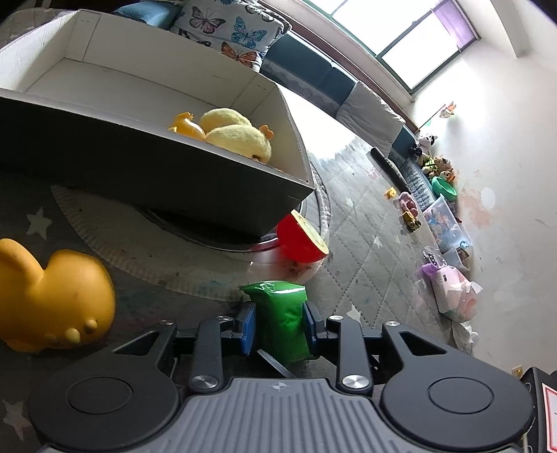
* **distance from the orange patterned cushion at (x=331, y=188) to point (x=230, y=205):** Orange patterned cushion not visible
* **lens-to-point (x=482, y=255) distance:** 1614 mm
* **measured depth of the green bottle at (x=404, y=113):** Not in the image
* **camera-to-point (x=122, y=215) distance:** 156 mm
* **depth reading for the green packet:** 145 mm
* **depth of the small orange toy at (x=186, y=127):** 176 mm
